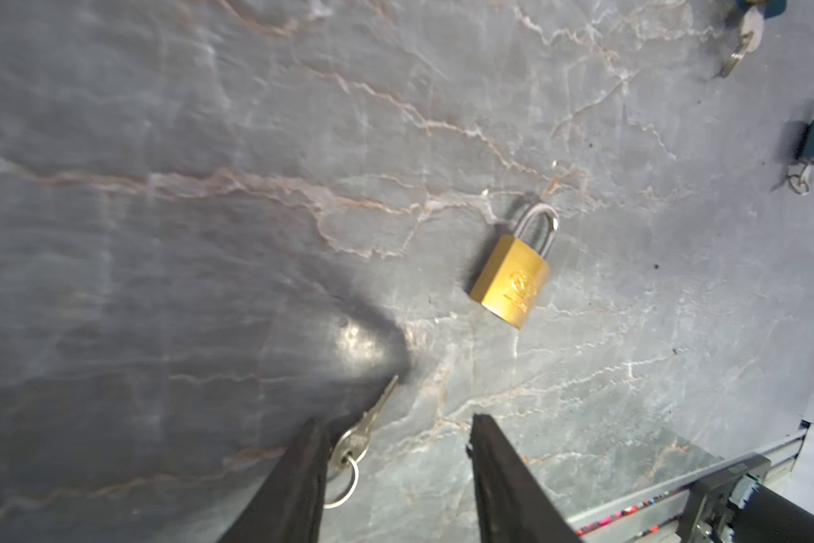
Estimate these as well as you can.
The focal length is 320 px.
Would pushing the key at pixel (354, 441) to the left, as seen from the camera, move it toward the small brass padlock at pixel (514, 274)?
no
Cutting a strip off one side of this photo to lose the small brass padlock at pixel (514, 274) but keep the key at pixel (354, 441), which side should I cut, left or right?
right
